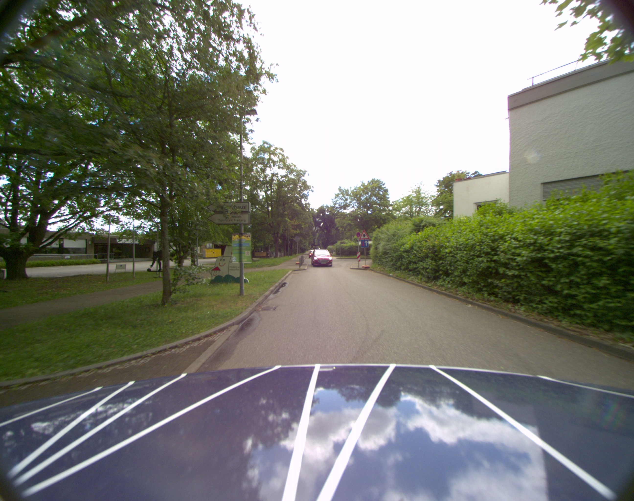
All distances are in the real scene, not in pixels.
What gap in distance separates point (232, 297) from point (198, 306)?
1.36 meters

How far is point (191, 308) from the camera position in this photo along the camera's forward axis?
20.1 feet

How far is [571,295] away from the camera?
398 centimetres

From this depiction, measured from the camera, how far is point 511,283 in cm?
512

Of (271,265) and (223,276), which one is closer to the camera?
(223,276)

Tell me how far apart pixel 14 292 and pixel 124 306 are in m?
8.93

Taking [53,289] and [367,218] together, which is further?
[367,218]

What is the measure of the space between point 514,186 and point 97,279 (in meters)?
24.7

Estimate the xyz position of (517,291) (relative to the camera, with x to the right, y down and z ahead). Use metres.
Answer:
(4.41, 0.86, 4.93)

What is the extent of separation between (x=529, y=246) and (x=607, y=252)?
4.16 feet

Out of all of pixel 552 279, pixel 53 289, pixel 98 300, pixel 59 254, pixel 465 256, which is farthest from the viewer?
pixel 59 254

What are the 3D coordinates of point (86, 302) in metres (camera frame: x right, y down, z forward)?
(-8.51, 1.81, 8.17)

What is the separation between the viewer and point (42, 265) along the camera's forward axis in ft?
85.2

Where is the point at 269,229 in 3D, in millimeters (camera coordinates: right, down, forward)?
(-7809, -3689, 35688)

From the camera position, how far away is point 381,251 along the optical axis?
15732 millimetres

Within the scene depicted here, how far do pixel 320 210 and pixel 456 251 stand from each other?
70298 millimetres

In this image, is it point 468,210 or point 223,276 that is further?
point 468,210

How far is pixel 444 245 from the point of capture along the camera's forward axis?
8240 mm

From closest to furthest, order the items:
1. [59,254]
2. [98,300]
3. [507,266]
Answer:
[507,266], [98,300], [59,254]

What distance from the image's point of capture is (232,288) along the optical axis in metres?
9.55

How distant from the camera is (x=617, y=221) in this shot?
3.44 metres

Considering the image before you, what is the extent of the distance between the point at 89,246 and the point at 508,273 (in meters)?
45.5

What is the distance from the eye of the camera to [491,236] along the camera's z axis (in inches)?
229
